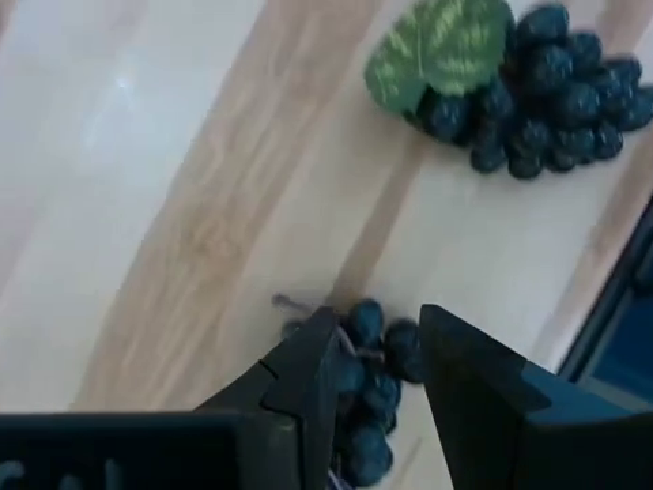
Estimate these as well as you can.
Looking through the camera, the surface at column 597, row 128 is about 18.7 cm away.
Relative to the camera, the surface at column 123, row 55 sits at a depth of 19.6 cm.
From the lens, the surface at column 76, row 383 is about 20.8 cm away.
From the camera, the surface at column 640, row 174 is more distant than the surface at column 41, row 270 by 4.4 cm.
The surface at column 494, row 150 lies at a distance from the surface at column 223, row 285 of about 14.0 cm.
Measured point to point, the surface at column 640, row 174 and the surface at column 597, row 128 are 8.3 cm apart.
